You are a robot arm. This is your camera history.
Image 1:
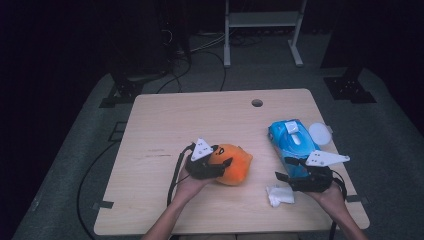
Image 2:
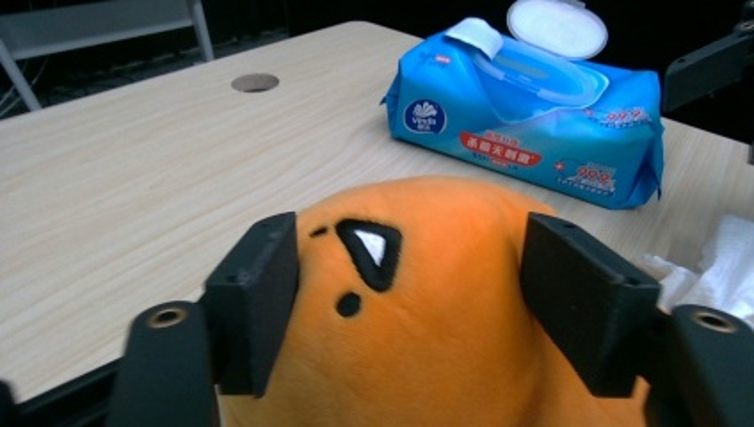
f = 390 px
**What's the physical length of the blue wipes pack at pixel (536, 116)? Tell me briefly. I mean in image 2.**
Taking its longest dimension, the blue wipes pack at pixel (536, 116) measures about 7.6 in.

